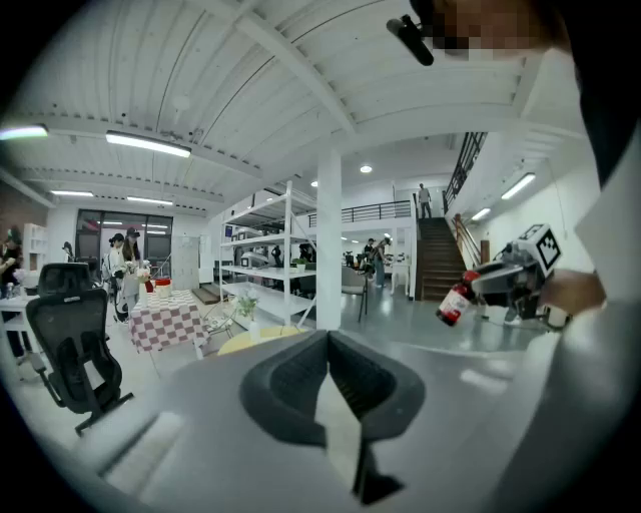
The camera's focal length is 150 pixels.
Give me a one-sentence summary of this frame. A fisheye view past dark gripper jaws shows a white-ceilinged workspace with shelves, a staircase, a checkered table, an office chair and several people, while a second gripper at right holds a red-capped bottle.
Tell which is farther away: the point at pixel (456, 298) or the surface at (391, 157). the surface at (391, 157)
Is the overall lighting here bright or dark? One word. Bright
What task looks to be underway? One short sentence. Someone seems to be handling a small bottle with a gripper.
